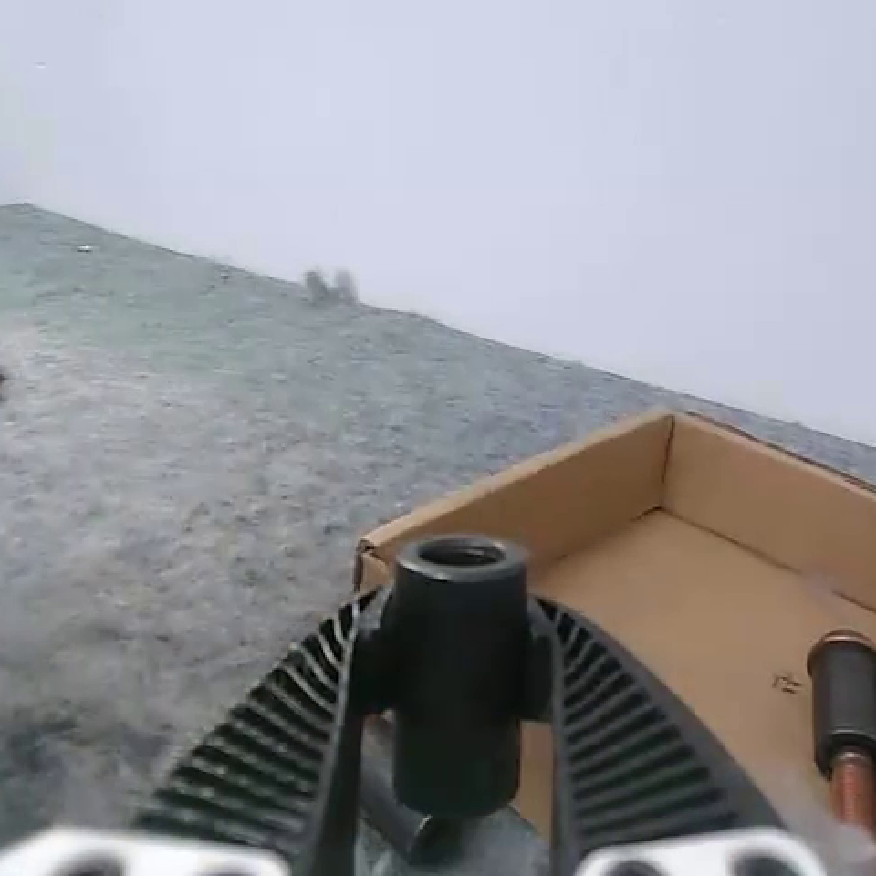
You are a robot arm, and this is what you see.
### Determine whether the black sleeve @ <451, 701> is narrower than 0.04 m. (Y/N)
Y

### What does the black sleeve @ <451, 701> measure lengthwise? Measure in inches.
Approx. 1.6 in

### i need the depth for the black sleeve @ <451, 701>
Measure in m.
Approx. 0.117 m

